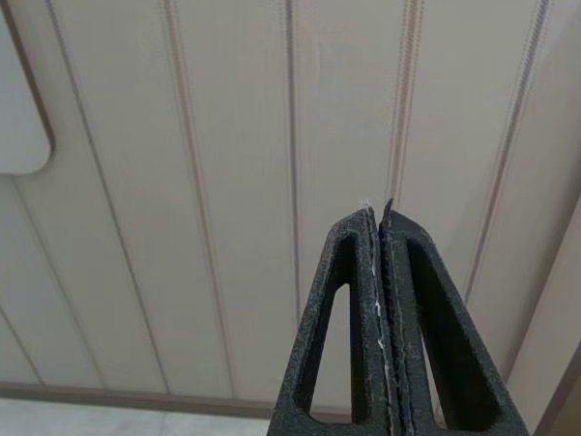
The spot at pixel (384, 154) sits 0.733 m from the camera.
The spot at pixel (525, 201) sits 0.751 m from the camera.
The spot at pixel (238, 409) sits 1.143 m from the camera.
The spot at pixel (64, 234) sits 0.886 m from the camera.
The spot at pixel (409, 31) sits 0.629 m from the camera.
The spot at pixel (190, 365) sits 1.073 m from the camera.
